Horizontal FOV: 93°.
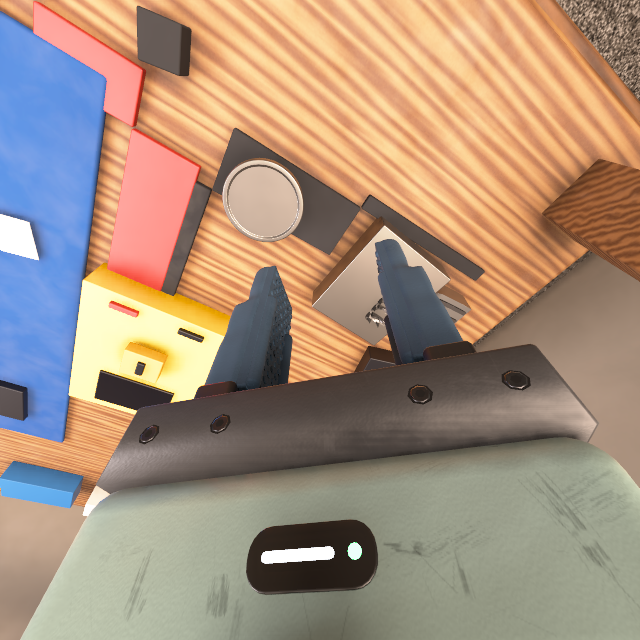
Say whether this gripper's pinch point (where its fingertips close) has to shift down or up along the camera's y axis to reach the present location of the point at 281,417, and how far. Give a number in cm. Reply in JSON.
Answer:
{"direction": "down", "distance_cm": 4.2}

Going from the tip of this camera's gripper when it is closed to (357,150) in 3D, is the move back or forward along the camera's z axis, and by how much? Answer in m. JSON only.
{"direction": "forward", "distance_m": 0.218}

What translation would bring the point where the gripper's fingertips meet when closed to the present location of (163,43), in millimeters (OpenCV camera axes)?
(-155, -243, 136)

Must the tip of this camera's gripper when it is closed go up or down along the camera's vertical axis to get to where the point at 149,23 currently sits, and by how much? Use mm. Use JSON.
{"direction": "up", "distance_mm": 254}

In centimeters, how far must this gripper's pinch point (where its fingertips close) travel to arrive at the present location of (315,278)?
33.3

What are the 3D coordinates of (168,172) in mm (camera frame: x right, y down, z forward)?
(-187, -183, 373)

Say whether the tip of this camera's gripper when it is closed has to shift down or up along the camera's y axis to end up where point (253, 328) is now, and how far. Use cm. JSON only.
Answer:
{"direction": "down", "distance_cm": 2.4}

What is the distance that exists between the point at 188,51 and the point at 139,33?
0.142ft

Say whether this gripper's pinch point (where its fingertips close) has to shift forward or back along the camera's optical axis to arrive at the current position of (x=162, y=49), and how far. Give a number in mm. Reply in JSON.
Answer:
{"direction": "forward", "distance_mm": 139}

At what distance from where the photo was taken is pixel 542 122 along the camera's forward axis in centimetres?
35.1

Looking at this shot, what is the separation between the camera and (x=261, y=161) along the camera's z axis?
323 millimetres

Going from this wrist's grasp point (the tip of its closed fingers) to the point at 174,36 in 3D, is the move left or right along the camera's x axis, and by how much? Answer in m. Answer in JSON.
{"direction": "left", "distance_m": 0.143}

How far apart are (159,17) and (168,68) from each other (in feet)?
0.119

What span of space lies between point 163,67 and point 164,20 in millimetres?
35

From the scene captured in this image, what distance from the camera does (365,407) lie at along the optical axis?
0.061 metres

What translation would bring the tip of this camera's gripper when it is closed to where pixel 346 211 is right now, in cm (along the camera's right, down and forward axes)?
(3.0, -12.5, 25.4)

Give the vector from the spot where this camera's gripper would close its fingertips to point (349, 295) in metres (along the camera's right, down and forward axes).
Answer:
(0.038, -0.015, 0.294)

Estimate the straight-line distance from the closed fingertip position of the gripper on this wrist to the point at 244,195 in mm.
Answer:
248

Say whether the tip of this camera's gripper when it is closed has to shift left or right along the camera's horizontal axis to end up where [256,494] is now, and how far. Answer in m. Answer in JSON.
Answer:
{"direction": "left", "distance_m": 0.016}

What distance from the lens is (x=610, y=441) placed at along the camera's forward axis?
961mm
